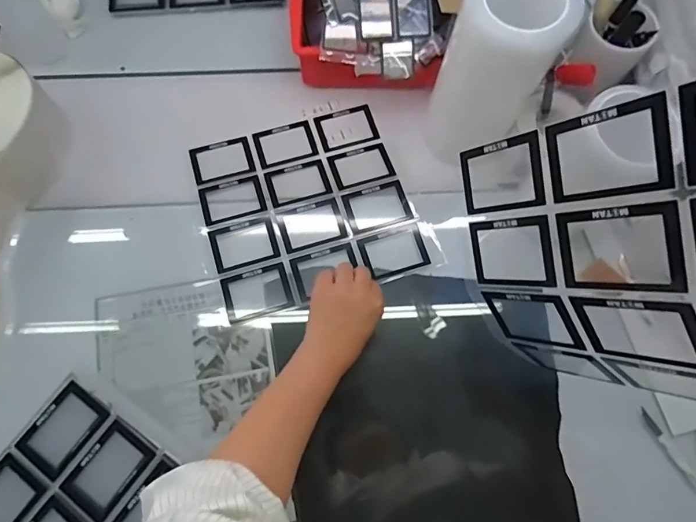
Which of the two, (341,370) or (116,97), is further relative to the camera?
(116,97)

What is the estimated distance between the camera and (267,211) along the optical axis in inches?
24.58

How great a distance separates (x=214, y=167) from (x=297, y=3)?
0.255 meters

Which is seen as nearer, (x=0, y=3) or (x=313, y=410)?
(x=313, y=410)

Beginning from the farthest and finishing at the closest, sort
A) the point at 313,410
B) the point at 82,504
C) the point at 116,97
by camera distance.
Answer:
the point at 116,97, the point at 82,504, the point at 313,410

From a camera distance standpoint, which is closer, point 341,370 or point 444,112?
point 341,370

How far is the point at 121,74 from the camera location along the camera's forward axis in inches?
27.11

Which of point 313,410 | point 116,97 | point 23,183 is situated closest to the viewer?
point 313,410

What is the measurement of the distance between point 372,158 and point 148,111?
0.341 m

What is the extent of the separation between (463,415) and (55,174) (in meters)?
0.788

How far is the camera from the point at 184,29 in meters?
0.709

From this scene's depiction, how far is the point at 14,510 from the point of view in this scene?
47.0cm

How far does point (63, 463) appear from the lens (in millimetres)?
482

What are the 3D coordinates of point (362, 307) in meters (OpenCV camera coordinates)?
(0.015, 0.049, 0.492)

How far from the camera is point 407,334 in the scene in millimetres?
877

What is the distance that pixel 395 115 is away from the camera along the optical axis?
27.10 inches

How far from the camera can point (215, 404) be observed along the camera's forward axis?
0.557 m

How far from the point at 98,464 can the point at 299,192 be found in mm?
403

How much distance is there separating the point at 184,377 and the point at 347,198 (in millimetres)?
314

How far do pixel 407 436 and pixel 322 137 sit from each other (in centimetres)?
64.1

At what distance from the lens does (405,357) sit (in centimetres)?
89.4

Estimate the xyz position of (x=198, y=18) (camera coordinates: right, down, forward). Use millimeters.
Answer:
(-234, -379, 713)

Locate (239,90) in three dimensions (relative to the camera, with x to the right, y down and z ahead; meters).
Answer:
(-0.164, -0.258, 0.692)
